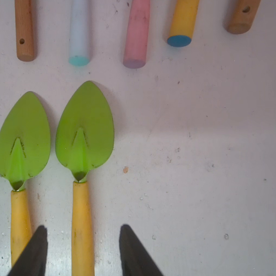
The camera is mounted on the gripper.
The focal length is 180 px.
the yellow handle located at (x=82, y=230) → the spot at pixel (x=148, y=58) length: 203 mm
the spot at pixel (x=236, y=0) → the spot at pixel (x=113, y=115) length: 199 mm
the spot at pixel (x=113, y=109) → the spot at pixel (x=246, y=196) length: 175 mm
